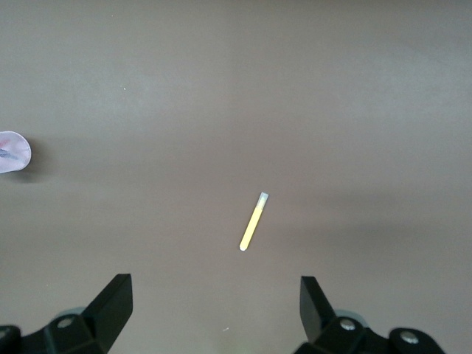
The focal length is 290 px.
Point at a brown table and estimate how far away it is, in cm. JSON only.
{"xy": [236, 96], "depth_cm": 56.6}
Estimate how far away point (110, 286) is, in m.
0.13
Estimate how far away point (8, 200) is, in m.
0.60
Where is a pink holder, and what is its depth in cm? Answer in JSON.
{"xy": [13, 150], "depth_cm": 53.8}
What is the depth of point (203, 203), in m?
0.60
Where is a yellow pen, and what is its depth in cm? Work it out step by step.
Location: (251, 221)
Edges: (242, 250), (264, 193)
Apparent span = √((264 - 242)² + (250 - 193)²) = 61 px
Actual span ≈ 13.4 cm
Distance from the camera = focal length · actual span / apparent span = 290 · 13.4 / 61 = 63.7 cm
